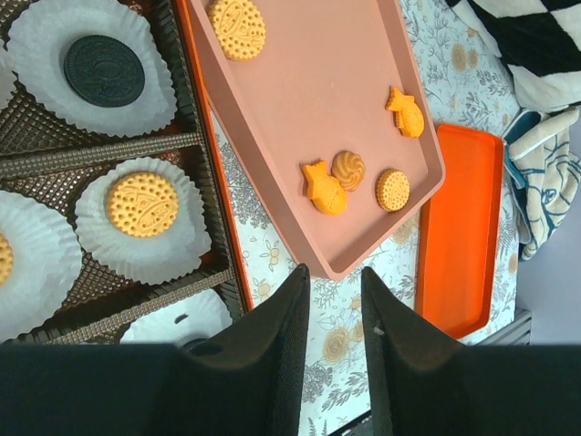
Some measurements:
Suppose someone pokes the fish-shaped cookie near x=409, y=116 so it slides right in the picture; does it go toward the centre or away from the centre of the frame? Away from the centre
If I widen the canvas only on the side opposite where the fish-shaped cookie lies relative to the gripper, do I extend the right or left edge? Left
